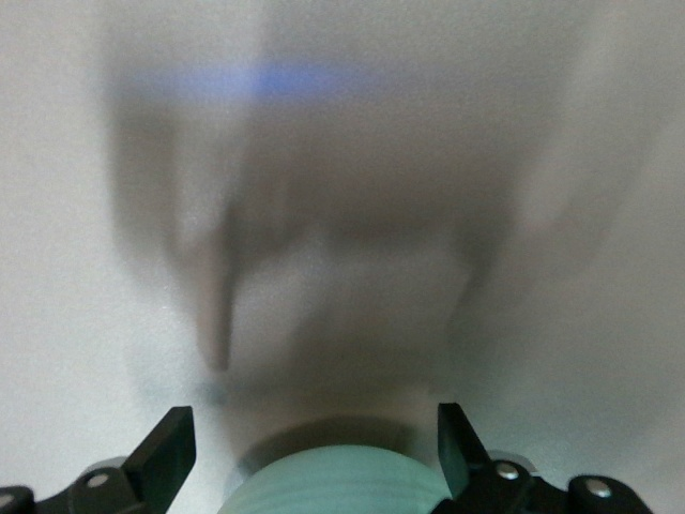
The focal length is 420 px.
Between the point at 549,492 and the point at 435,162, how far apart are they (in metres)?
0.092

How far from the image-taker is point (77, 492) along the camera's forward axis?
0.099 m

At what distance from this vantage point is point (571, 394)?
0.181 metres

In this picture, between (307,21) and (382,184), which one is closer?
(307,21)

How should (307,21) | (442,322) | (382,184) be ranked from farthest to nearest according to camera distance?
(442,322) > (382,184) > (307,21)

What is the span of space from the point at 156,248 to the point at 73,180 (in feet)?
0.099

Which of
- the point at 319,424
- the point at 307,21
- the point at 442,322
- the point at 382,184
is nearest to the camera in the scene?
the point at 307,21

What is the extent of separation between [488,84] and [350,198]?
5.0cm

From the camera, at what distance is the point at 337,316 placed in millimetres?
151

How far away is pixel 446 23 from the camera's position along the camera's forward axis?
10.4 centimetres

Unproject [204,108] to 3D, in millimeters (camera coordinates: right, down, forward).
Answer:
(-38, -41, 111)

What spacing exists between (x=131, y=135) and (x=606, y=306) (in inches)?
6.79

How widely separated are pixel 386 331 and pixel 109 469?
9.6 centimetres

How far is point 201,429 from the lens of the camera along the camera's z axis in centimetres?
17.9

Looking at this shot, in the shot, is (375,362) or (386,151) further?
(375,362)

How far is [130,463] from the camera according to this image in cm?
11.3

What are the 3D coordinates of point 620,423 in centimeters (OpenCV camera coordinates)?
(12.9, 7.7, 19.2)

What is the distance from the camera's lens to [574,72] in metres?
0.112

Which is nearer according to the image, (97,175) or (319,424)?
(97,175)

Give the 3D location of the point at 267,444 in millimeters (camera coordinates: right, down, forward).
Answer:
(-35, 84, 187)

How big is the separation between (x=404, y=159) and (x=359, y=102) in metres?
0.021

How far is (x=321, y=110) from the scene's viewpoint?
11.3 centimetres

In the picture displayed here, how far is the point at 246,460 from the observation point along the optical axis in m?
0.192
